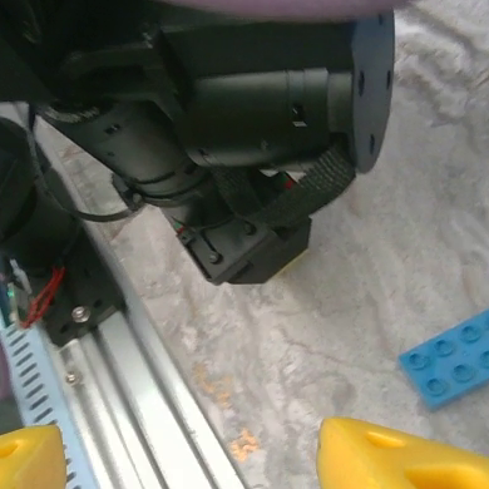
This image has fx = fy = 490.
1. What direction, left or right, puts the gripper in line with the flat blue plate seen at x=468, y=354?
right
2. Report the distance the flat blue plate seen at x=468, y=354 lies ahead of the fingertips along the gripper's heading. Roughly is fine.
about 15 centimetres
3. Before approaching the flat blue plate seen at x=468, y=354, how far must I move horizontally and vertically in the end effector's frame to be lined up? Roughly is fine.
right: 15 centimetres, down: 9 centimetres
